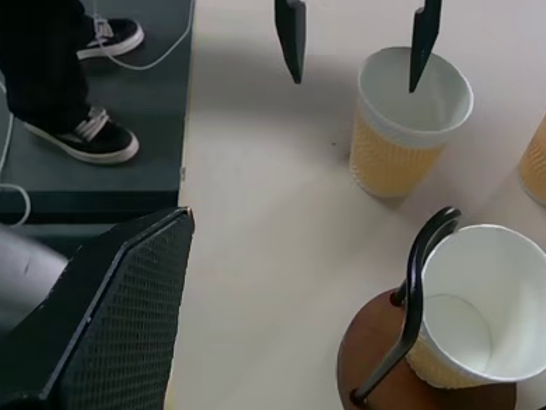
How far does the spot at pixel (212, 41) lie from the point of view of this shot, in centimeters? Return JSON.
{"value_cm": 45.4}
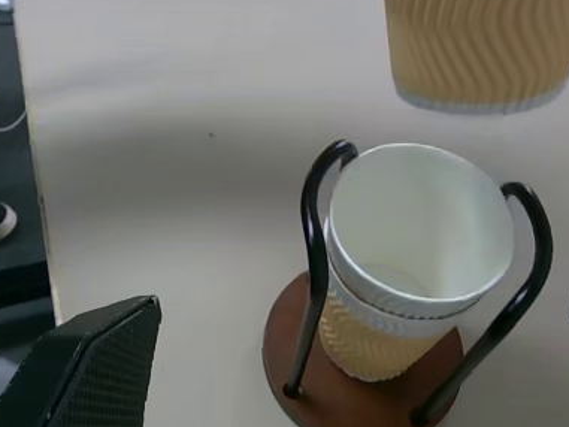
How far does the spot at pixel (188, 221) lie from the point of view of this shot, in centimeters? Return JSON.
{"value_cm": 35.1}
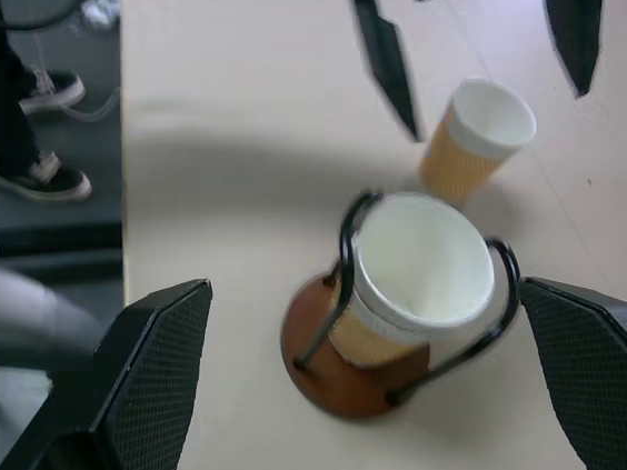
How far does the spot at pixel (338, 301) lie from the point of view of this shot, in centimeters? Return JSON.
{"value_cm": 19.9}
